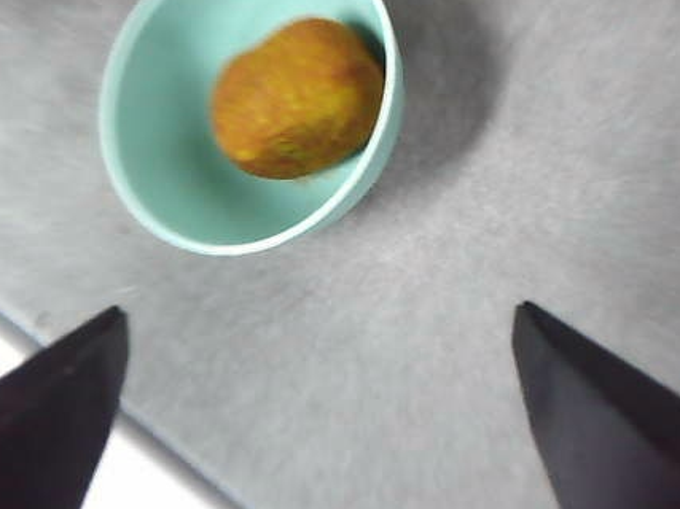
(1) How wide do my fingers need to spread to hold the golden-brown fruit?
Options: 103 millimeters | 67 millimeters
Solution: 67 millimeters
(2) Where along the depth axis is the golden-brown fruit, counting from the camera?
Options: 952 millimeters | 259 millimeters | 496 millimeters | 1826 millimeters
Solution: 259 millimeters
